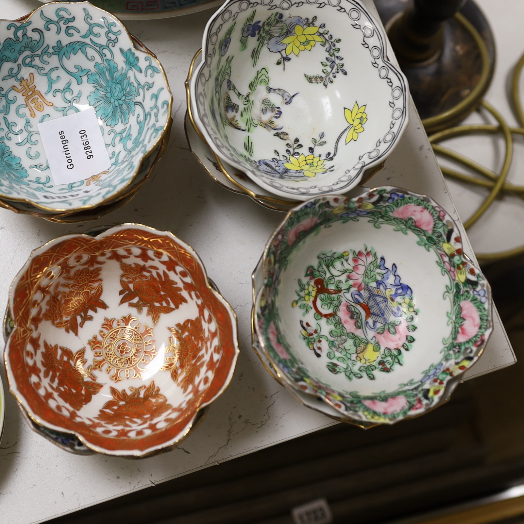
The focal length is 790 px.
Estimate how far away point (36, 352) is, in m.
0.389
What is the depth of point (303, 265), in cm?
40.4
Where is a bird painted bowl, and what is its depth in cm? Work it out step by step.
Location: (370, 304)
Edge pixels: (265, 249), (475, 360)
Size in pixels = sqrt((475 - 265)**2 + (360 - 249)**2) = 238 px
Actual size ~ 11.8 cm
Depth = focal length * actual size / size in pixels = 790 * 11.8 / 238 = 39.2 cm
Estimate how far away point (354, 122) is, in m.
0.414
